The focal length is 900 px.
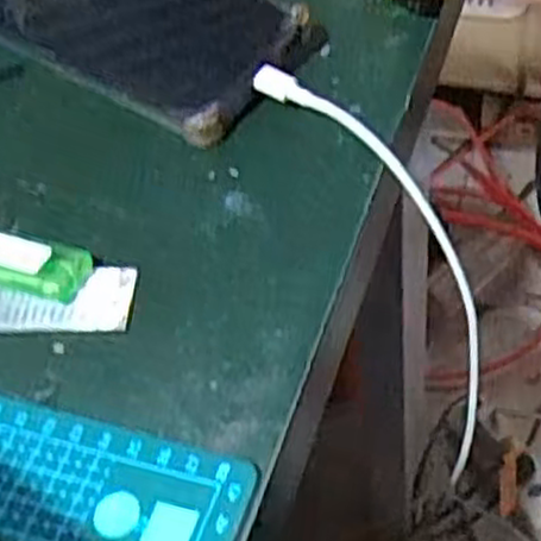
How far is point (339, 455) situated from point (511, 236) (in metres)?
0.45

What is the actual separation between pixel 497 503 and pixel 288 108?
749 mm

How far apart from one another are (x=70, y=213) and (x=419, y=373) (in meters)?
0.72

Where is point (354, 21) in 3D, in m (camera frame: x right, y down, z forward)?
(0.040, -0.117, 0.420)

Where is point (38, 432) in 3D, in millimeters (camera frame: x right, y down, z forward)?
(-73, 51, 298)

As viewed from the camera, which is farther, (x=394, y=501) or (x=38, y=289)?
(x=394, y=501)

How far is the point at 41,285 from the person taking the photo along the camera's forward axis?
331 millimetres

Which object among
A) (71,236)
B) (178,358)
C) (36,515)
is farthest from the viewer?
(71,236)

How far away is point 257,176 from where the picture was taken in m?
0.36

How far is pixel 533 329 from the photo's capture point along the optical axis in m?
1.20

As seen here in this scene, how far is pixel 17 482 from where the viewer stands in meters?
0.29

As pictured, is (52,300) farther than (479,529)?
No

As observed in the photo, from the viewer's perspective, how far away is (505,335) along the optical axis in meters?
1.19

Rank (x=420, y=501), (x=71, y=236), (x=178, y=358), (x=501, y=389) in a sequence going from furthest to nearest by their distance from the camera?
(x=501, y=389), (x=420, y=501), (x=71, y=236), (x=178, y=358)

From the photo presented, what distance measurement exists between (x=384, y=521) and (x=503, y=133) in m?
0.65

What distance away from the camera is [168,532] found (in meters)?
0.27

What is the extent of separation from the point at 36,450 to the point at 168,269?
80 millimetres

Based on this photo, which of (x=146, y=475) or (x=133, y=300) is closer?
(x=146, y=475)

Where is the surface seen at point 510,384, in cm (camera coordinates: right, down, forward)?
(31.1, 14.8, 115.2)

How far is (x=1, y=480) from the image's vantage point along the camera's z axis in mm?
289

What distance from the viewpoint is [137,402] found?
30.2 centimetres

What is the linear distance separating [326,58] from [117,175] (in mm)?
111

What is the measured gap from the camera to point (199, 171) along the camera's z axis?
0.37m
